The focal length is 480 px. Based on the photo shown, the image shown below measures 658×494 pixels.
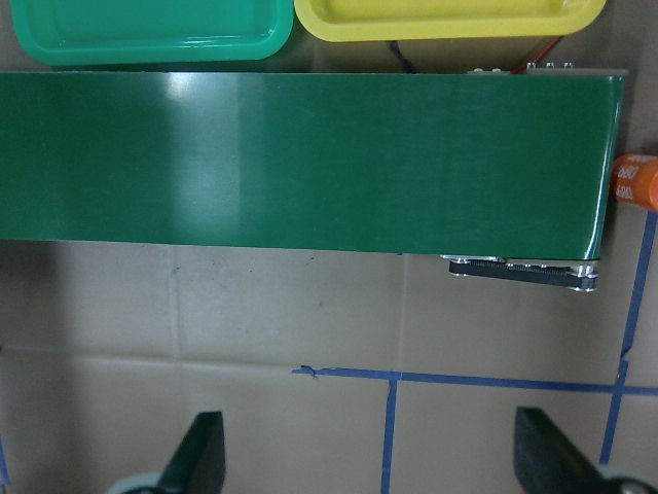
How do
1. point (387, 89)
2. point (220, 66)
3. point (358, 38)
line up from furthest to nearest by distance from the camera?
point (220, 66) → point (358, 38) → point (387, 89)

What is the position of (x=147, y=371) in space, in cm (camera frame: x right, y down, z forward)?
(-21.6, 14.6, 54.6)

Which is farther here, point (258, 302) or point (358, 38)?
point (258, 302)

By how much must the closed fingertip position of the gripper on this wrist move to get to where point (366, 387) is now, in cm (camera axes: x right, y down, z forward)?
(2.4, 9.9, 36.8)

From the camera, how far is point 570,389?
50.8 cm

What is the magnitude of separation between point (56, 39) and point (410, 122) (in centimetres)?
35.0

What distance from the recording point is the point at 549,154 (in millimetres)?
384

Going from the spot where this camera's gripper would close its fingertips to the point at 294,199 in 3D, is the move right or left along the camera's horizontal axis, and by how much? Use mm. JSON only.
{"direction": "left", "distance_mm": 46}

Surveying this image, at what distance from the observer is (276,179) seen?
1.333 ft

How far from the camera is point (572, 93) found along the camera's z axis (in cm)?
37.1

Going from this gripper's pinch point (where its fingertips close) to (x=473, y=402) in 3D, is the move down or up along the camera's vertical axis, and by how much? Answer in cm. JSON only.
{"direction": "down", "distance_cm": 11.4}

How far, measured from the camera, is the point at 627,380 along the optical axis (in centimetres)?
50.1

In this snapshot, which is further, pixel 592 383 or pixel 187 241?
pixel 592 383

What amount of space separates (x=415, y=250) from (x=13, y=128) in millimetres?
366

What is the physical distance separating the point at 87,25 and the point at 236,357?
1.210ft

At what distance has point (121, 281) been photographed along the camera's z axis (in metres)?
0.520

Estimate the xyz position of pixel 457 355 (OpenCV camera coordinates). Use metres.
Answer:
(0.131, 0.120, 0.509)

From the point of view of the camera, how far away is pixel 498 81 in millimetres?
373

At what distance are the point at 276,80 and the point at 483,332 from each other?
1.069ft

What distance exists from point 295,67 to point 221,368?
33.3cm

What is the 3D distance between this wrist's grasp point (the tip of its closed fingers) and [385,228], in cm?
26.1

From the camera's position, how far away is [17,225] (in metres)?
0.435

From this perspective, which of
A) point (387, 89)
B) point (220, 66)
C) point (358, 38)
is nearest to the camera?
point (387, 89)

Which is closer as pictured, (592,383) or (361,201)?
(361,201)

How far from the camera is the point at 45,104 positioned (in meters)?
0.405

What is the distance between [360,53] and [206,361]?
1.202ft

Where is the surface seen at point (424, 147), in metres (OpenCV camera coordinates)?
(0.073, -0.079, 0.390)
